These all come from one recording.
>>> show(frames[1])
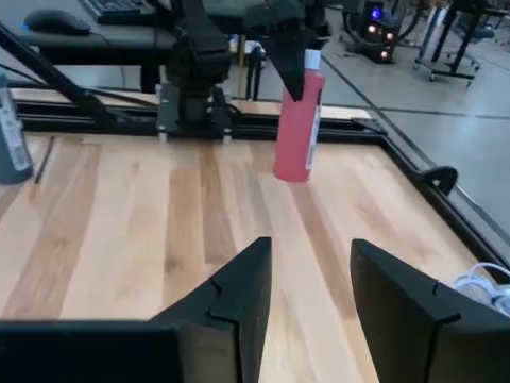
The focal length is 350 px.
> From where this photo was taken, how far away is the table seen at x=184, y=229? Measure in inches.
16.9 inches.
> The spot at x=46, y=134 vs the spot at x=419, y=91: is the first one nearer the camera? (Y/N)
Y.
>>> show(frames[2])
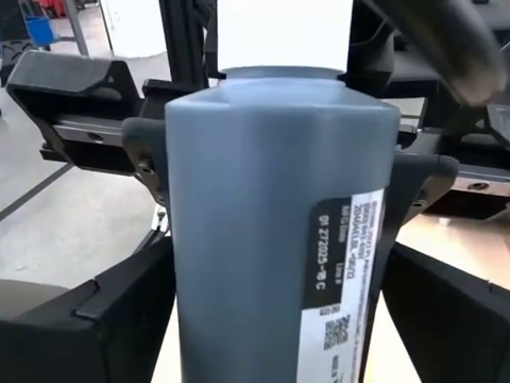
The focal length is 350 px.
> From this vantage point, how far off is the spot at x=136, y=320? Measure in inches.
2.9 inches.
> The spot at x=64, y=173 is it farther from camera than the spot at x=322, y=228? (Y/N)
Y.
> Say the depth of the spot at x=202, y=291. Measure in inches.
3.0 inches.
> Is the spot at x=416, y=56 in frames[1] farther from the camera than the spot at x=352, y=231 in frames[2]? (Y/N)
Y.
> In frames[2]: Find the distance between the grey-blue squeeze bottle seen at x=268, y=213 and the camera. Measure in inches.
2.5 inches.
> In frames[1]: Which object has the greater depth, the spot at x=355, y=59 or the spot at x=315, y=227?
The spot at x=355, y=59.
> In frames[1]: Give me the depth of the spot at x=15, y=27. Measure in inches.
28.8 inches.
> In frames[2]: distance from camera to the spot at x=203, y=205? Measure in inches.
2.7 inches.
